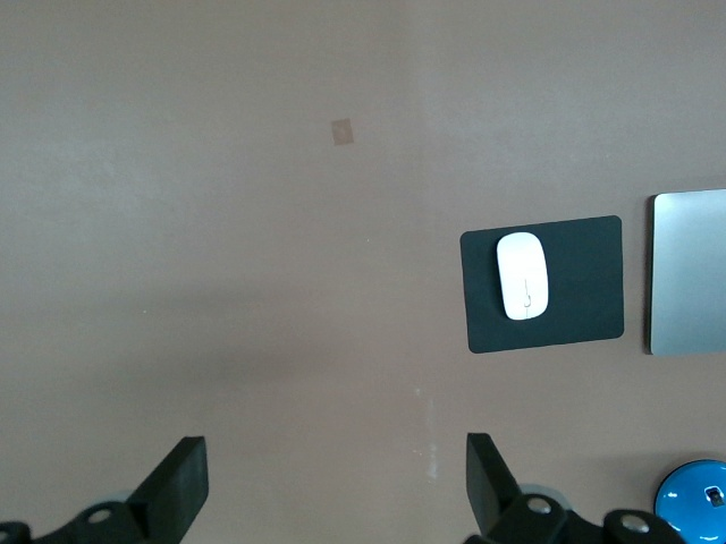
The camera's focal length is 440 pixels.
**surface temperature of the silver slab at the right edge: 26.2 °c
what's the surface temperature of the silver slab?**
the silver slab's surface is at 26.2 °c.

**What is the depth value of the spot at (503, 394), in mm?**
595 mm

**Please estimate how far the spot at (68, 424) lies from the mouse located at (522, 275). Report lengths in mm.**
645 mm

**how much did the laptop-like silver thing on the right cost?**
i can't tell its price from the photo.

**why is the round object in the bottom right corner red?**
it's not red, it's blue

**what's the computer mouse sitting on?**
a dark mouse pad

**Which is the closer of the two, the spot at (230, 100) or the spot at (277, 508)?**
the spot at (230, 100)

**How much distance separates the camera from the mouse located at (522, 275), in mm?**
550 mm

